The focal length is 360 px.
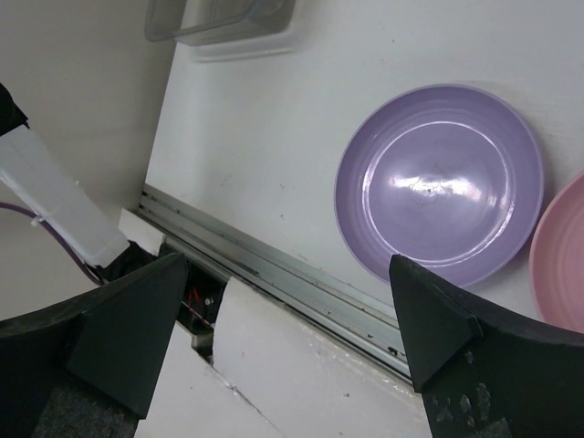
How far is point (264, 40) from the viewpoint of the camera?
0.54 meters

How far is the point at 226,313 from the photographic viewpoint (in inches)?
20.73

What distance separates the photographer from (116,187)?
0.77 metres

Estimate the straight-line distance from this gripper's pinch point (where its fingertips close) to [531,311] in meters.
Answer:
0.25

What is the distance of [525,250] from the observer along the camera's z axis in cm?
30.0

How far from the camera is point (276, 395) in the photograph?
459 mm

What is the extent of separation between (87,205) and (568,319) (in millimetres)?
523

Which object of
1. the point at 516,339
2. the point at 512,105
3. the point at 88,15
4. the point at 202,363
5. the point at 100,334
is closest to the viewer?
the point at 516,339

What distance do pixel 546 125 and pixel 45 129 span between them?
76.3 cm

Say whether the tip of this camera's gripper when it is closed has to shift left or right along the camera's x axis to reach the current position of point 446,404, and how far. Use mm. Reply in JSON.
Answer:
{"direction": "right", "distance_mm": 44}

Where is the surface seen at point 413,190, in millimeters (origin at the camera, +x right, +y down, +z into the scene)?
(117, -27, 367)

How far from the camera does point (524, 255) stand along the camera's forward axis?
300 millimetres

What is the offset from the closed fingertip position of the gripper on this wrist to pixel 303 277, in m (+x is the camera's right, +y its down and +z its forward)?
(0.010, 0.060, 0.313)

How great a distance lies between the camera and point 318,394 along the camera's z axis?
416 mm

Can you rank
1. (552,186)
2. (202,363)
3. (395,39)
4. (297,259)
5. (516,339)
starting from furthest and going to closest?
(202,363) → (297,259) → (395,39) → (552,186) → (516,339)

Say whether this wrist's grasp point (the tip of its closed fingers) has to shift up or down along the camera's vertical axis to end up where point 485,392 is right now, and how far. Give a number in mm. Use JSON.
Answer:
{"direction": "down", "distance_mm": 17}

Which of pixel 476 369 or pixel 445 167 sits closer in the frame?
pixel 476 369

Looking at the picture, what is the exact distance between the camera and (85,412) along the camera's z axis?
8.2 centimetres

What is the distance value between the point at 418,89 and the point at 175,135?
1.593 ft

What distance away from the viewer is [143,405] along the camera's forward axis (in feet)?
0.36

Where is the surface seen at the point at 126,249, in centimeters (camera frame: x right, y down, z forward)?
(-24.1, 4.6, 49.4)

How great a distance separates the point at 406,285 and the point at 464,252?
0.23 metres

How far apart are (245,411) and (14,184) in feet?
1.34

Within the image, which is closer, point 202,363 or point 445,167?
point 445,167

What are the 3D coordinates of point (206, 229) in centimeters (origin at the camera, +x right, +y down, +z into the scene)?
(-15.8, 2.2, 60.6)

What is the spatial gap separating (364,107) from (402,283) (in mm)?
325

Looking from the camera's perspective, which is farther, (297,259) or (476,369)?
(297,259)
